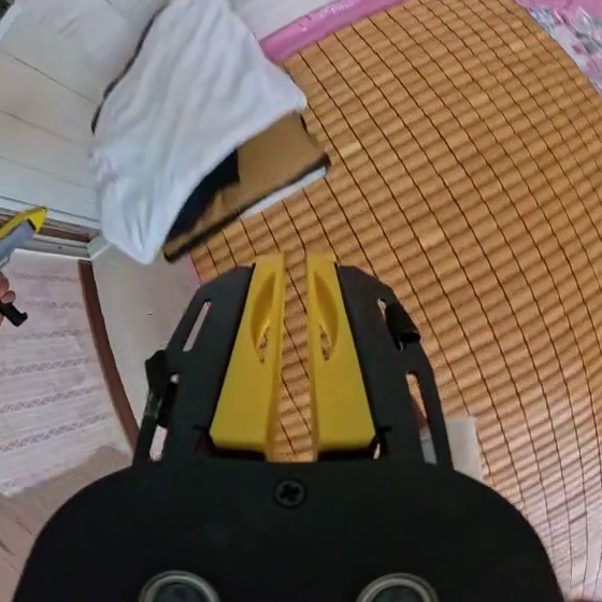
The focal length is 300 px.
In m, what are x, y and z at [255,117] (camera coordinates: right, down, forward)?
(-0.051, -0.205, 0.296)

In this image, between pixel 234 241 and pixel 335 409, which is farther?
pixel 234 241

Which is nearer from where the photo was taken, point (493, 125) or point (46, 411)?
point (493, 125)

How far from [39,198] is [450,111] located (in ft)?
4.667

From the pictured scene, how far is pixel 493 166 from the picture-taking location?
415 millimetres

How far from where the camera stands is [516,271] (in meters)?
0.417

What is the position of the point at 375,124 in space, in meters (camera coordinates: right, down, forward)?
(0.137, -0.311, 0.469)

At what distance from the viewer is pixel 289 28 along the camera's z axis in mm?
487

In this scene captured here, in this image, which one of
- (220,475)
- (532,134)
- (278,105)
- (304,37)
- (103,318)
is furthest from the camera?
(103,318)

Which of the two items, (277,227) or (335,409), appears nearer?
(335,409)

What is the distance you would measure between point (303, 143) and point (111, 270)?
4.989 ft

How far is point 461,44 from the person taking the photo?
0.404m

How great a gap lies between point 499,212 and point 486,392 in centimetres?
29.5

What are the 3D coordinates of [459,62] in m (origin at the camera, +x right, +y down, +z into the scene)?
(0.314, -0.441, 0.413)

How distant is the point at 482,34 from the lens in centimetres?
38.8

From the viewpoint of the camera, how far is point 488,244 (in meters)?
0.428

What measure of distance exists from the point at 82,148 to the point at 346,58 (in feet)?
2.917

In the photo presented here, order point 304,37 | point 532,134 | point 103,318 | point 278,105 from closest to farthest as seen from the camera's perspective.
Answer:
1. point 278,105
2. point 532,134
3. point 304,37
4. point 103,318

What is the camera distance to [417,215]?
18.07 inches

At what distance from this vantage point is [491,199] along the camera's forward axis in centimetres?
42.2

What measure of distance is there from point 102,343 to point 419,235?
162.9cm

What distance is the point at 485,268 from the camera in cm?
43.2

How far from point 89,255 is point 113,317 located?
401 millimetres
